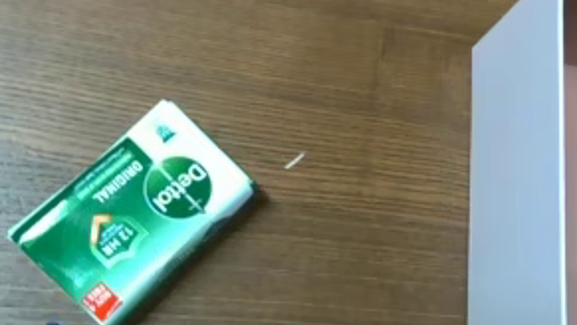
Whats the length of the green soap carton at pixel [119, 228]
About 0.085 metres.
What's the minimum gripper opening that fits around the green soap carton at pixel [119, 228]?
About 0.054 metres.
